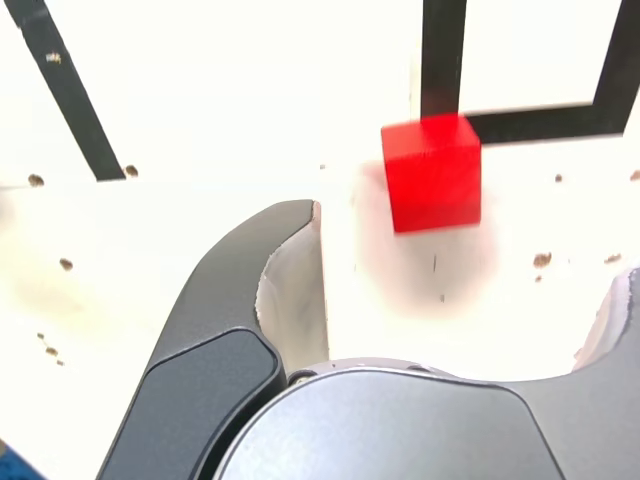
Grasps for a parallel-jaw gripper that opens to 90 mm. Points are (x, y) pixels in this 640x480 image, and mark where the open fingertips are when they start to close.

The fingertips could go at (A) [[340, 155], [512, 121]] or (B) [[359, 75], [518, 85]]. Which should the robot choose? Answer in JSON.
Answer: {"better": "A", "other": "slips"}

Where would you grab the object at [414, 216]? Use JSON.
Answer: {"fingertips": [[364, 175], [490, 153]]}

